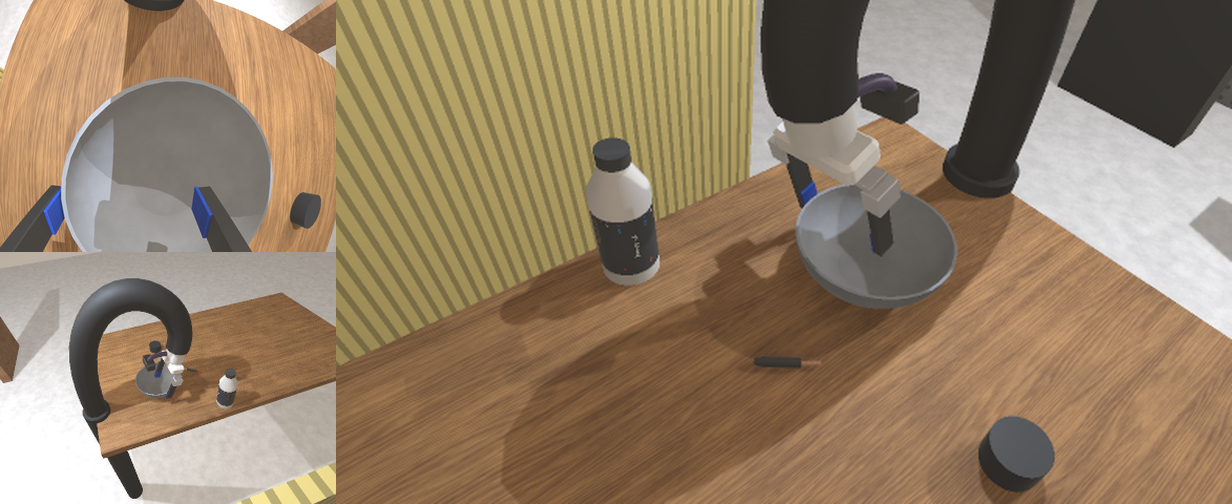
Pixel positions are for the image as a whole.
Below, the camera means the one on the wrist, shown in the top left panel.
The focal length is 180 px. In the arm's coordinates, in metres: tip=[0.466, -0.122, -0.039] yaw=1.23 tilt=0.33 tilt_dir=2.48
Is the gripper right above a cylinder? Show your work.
Cylinder: at (305, 209)
Spot straight below the gripper: (127, 188)
Gap right in the image ≈ 0.223 m
Gap up in the image ≈ -0.059 m
Image right, in the arm's axes = (cos(yaw), sin(yaw)) = (cos(1.23), sin(1.23)) = (0.334, 0.942)
Image up, in the arm's axes = (-sin(yaw), cos(yaw)) = (-0.942, 0.334)
Move = gap right · image right + gap up · image up = 0.223 · (0.334, 0.942) + (-0.059) · (-0.942, 0.334) = (0.130, 0.190) m
Goal = tip + move = (0.466, -0.122) + (0.130, 0.190) = (0.596, 0.068) m
Distance to move = √(0.130² + 0.190²) = 0.230 m
Lined up (within 0.02 m)? 0.230 ≥ 0.02, so no
